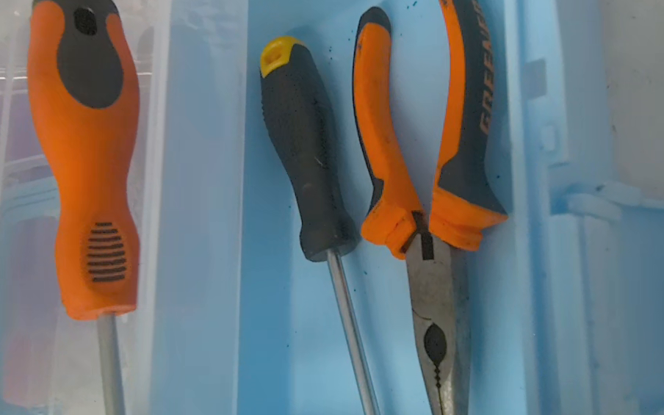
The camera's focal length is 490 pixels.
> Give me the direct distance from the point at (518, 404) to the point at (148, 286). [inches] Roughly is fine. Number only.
5
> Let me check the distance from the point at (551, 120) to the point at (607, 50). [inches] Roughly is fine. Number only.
3
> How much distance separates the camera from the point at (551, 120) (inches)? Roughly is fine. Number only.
4
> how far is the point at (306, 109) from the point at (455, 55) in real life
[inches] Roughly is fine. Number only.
3
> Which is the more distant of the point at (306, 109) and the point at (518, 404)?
point at (306, 109)
